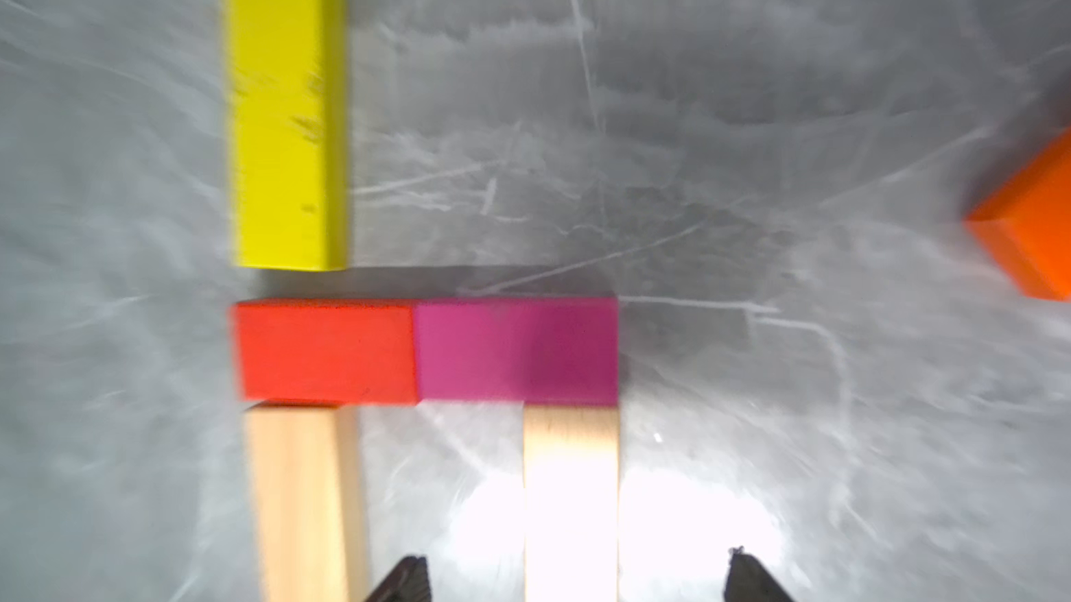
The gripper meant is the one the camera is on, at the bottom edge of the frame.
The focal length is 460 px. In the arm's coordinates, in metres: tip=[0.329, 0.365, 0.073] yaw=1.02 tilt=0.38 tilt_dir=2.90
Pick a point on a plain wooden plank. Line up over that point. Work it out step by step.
Plain wooden plank: pixel (573, 436)
Spot straight below the gripper: (578, 483)
Gap right in the image ≈ -0.002 m
Gap up in the image ≈ 0.014 m
Image right, in the arm's axes = (cos(yaw), sin(yaw)) = (cos(1.02), sin(1.02)) = (0.523, 0.852)
Image up, in the arm's axes = (-sin(yaw), cos(yaw)) = (-0.852, 0.523)
Move = gap right · image right + gap up · image up = -0.002 · (0.523, 0.852) + 0.014 · (-0.852, 0.523) = (-0.013, 0.006) m
Target = tip + move = (0.329, 0.365) + (-0.013, 0.006) = (0.316, 0.371) m
Length of the move = √((-0.013)² + 0.006²) = 0.014 m
Lined up already (within 0.02 m)? 0.014 < 0.02, so yes
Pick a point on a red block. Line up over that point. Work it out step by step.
Red block: pixel (317, 350)
Spot straight below the gripper: (578, 483)
Gap right in the image ≈ -0.080 m
Gap up in the image ≈ 0.037 m
Image right, in the arm's axes = (cos(yaw), sin(yaw)) = (cos(1.02), sin(1.02)) = (0.523, 0.852)
Image up, in the arm's axes = (-sin(yaw), cos(yaw)) = (-0.852, 0.523)
Move = gap right · image right + gap up · image up = -0.080 · (0.523, 0.852) + 0.037 · (-0.852, 0.523) = (-0.073, -0.049) m
Target = tip + move = (0.329, 0.365) + (-0.073, -0.049) = (0.256, 0.316) m
Length of the move = √((-0.073)² + (-0.049)²) = 0.088 m
Lined up already (within 0.02 m)? 0.088 ≥ 0.02, so no
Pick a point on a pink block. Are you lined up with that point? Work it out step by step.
Pink block: pixel (532, 350)
Spot straight below the gripper: (578, 483)
Gap right in the image ≈ -0.014 m
Gap up in the image ≈ 0.038 m
Image right, in the arm's axes = (cos(yaw), sin(yaw)) = (cos(1.02), sin(1.02)) = (0.523, 0.852)
Image up, in the arm's axes = (-sin(yaw), cos(yaw)) = (-0.852, 0.523)
Move = gap right · image right + gap up · image up = -0.014 · (0.523, 0.852) + 0.038 · (-0.852, 0.523) = (-0.040, 0.008) m
Target = tip + move = (0.329, 0.365) + (-0.040, 0.008) = (0.289, 0.373) m
Length of the move = √((-0.040)² + 0.008²) = 0.041 m
Lined up (within 0.02 m)? 0.041 ≥ 0.02, so no
